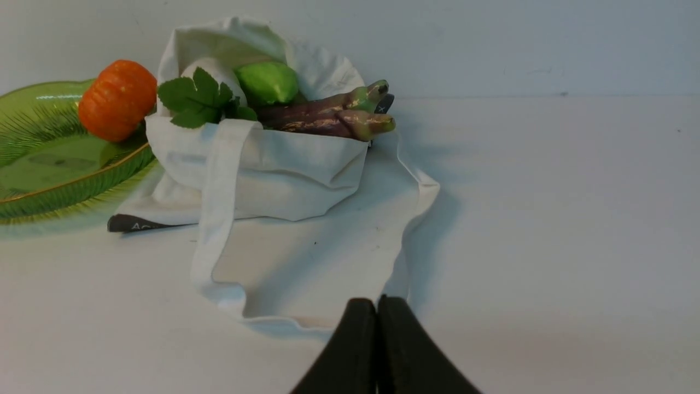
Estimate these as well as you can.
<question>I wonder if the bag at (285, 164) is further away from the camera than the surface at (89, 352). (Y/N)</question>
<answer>Y.</answer>
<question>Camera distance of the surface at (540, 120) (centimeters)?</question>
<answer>About 52.3 cm.</answer>
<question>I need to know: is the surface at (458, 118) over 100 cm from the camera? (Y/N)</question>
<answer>N.</answer>
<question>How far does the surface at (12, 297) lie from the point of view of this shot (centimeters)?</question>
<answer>About 33.6 cm.</answer>
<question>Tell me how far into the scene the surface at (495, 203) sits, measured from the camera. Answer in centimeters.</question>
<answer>About 40.9 cm.</answer>
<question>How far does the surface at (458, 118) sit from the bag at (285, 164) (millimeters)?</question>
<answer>About 225 mm.</answer>
